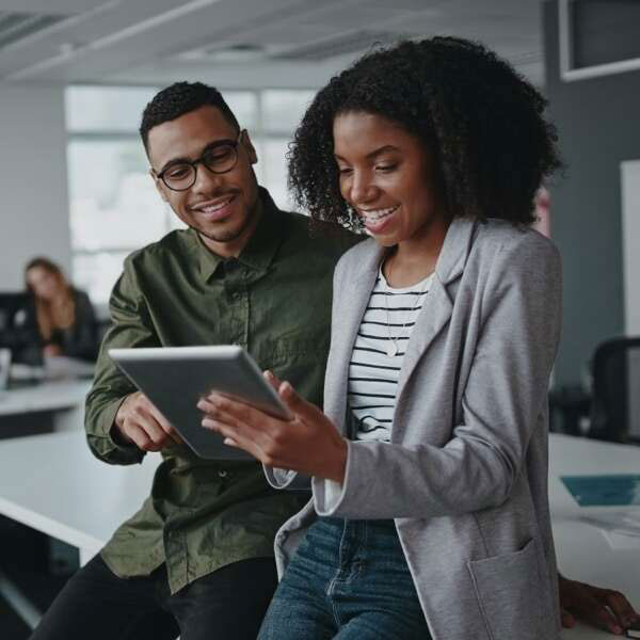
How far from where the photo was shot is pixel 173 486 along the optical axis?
2.04 metres

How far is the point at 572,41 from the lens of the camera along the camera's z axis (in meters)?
6.46

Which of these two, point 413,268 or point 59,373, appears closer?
point 413,268

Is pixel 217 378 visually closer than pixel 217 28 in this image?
Yes

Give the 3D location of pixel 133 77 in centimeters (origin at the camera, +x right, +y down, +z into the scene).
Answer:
(-180, -234, 1042)

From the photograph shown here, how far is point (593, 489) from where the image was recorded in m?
2.35

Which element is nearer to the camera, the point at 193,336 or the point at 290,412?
the point at 290,412

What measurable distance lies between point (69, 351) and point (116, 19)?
2174mm

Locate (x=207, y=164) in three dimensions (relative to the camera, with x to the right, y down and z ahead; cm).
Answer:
(-20, -28, 194)

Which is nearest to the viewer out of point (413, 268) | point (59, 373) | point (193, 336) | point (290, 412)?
point (290, 412)

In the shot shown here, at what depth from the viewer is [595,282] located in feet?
21.4

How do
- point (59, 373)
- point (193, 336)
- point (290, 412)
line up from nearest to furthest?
1. point (290, 412)
2. point (193, 336)
3. point (59, 373)

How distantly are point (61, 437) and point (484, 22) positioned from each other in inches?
215

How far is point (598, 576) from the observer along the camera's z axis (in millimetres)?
1810

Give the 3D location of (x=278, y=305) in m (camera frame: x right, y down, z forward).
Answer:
(-0.08, -0.03, 2.00)

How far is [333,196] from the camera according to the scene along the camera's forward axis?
5.89 ft

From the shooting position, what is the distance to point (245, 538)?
1.88 meters

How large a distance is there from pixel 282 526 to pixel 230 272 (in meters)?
0.49

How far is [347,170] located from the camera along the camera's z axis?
1.58 metres

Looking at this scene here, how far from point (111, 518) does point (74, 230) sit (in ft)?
28.9

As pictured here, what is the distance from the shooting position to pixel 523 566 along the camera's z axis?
1.41 m

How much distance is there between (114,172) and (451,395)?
993 centimetres

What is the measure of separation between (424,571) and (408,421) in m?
0.20
